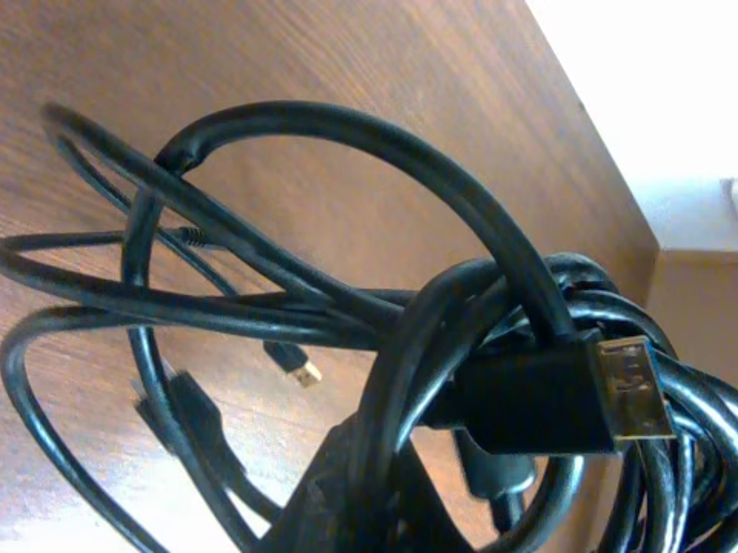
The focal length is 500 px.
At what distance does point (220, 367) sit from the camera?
1.082 feet

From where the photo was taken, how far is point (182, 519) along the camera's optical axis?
1.051ft

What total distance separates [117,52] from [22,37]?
0.043m

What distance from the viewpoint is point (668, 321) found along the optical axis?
907 mm

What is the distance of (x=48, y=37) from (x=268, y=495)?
0.314 metres

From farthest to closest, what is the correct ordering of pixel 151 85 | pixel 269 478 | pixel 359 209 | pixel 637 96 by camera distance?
pixel 637 96
pixel 359 209
pixel 269 478
pixel 151 85

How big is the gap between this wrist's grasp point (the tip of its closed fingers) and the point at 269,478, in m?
0.302

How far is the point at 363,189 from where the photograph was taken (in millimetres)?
404

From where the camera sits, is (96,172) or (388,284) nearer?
(96,172)

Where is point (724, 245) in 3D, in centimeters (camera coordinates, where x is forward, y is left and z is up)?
(86.8, -63.1, 5.6)

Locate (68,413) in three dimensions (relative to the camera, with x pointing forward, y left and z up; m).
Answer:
(0.269, 0.162, -0.074)

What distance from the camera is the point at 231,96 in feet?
1.045

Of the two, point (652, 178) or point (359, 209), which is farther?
point (652, 178)

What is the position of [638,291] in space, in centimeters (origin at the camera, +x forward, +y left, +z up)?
(89.6, -49.1, -2.6)

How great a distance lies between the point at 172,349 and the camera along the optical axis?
1.006 feet

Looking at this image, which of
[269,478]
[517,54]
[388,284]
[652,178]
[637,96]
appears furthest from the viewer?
[652,178]

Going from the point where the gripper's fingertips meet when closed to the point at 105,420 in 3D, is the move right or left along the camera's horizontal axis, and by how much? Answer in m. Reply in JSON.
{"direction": "left", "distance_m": 0.150}

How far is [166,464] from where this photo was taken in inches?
12.19

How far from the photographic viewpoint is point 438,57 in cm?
45.5

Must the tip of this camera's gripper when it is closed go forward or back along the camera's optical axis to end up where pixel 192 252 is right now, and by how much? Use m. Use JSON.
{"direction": "forward", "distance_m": 0.212}

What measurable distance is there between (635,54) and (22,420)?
658 millimetres

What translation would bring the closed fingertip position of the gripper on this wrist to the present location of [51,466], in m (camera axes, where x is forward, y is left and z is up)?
(0.171, 0.170, -0.067)

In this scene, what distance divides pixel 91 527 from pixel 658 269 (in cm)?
99.3

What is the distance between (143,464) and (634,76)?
64.5 centimetres

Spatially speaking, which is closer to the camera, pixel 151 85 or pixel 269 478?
pixel 151 85

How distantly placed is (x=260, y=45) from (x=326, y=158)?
3.50 inches

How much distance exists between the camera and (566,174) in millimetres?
654
